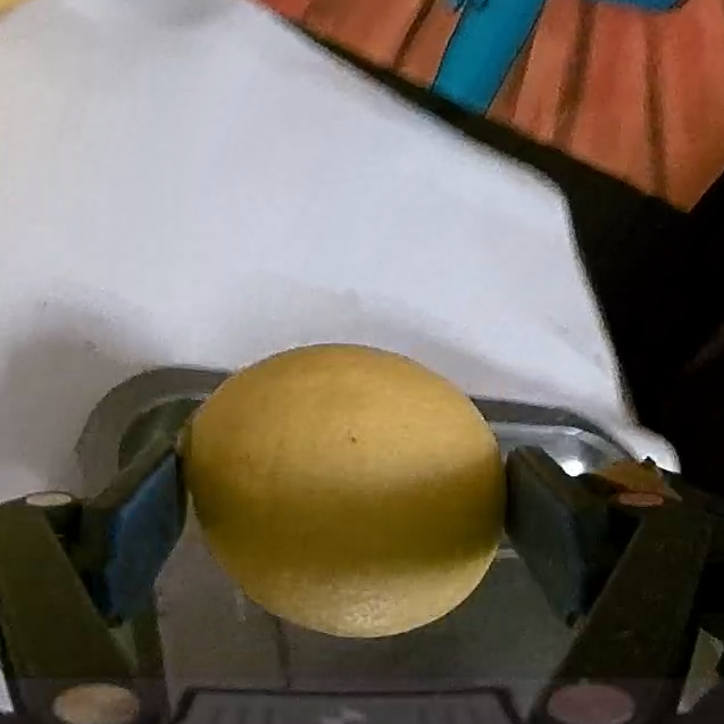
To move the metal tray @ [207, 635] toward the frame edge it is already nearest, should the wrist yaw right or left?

Right.

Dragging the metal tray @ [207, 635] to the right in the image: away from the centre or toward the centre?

Toward the centre.

